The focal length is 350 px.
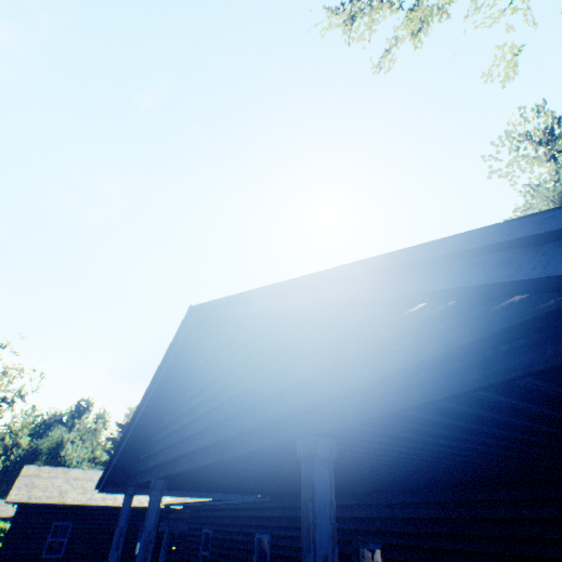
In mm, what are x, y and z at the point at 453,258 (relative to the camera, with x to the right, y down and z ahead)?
(756, -100, 1505)

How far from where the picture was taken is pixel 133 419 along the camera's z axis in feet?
23.6

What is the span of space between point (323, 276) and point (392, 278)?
57 cm

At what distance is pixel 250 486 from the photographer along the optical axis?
24.9 feet

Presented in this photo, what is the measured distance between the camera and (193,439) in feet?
17.7

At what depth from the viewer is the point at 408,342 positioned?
230 cm

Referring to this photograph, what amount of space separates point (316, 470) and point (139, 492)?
804 centimetres

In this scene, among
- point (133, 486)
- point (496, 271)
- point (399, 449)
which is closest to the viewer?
point (496, 271)

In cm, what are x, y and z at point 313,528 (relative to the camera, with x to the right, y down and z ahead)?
(23, 178, 256)

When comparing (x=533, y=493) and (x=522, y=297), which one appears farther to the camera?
(x=533, y=493)

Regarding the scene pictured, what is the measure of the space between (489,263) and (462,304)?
2.34 ft

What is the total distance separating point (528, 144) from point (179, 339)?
84.5ft

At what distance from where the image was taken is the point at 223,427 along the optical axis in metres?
4.54

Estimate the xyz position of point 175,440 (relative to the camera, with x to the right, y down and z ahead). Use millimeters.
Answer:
(-1823, 2760, 6166)

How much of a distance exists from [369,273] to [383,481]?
535cm

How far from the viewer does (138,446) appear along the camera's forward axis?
25.5 ft

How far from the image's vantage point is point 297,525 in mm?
10341

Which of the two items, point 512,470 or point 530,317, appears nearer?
point 530,317

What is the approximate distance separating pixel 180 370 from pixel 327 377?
171 inches

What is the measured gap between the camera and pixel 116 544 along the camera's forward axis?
7757 millimetres

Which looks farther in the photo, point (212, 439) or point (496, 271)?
point (212, 439)

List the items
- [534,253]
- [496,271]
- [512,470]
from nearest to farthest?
[534,253] → [496,271] → [512,470]

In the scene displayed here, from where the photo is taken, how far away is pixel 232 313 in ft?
13.2
